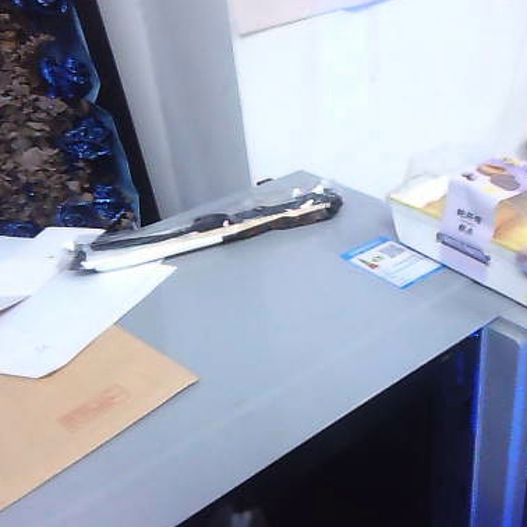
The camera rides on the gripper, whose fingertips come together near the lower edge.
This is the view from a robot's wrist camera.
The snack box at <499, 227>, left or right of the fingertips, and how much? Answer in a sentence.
Measured sideways from the fingers, the position of the snack box at <499, 227> is 12.8 cm right.
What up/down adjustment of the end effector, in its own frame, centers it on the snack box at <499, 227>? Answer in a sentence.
The gripper's vertical error to the snack box at <499, 227>, expressed in its own frame, is 8.9 cm down.
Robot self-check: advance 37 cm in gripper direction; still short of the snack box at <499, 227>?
no
